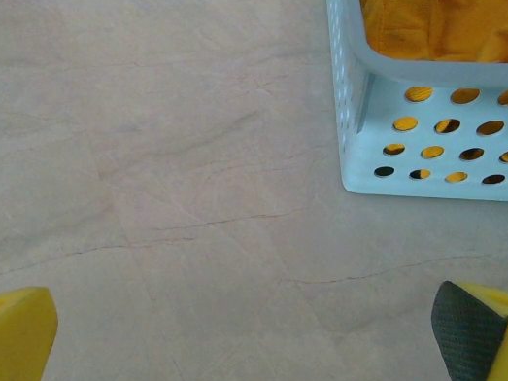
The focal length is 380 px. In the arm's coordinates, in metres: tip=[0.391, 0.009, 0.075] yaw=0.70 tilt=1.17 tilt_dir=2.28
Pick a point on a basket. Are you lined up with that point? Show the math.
Basket: pixel (358, 52)
Where the gripper would land if lowered straight down: (250, 366)
Offset right in the image ≈ 0.038 m
Offset up in the image ≈ 0.070 m
Image right, in the arm's axes = (cos(yaw), sin(yaw)) = (cos(0.70), sin(0.70)) = (0.765, 0.644)
Image up, in the arm's axes = (-sin(yaw), cos(yaw)) = (-0.644, 0.765)
Move = offset right × image right + offset up × image up = 0.038 × (0.765, 0.644) + 0.070 × (-0.644, 0.765) = (-0.016, 0.078) m
Target = tip + move = (0.391, 0.009) + (-0.016, 0.078) = (0.375, 0.087) m
Distance to move = √((-0.016)² + 0.078²) = 0.080 m
Lined up (within 0.02 m)? 0.080 ≥ 0.02, so no
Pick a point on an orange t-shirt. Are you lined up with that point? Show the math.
Orange t-shirt: pixel (461, 9)
Where the gripper would land if lowered straight down: (250, 366)
Offset right in the image ≈ 0.102 m
Offset up in the image ≈ 0.131 m
Image right, in the arm's axes = (cos(yaw), sin(yaw)) = (cos(0.70), sin(0.70)) = (0.765, 0.644)
Image up, in the arm's axes = (-sin(yaw), cos(yaw)) = (-0.644, 0.765)
Move = offset right × image right + offset up × image up = 0.102 × (0.765, 0.644) + 0.131 × (-0.644, 0.765) = (-0.006, 0.166) m
Target = tip + move = (0.391, 0.009) + (-0.006, 0.166) = (0.385, 0.175) m
Distance to move = √((-0.006)² + 0.166²) = 0.166 m
Lined up (within 0.02 m)? 0.166 ≥ 0.02, so no
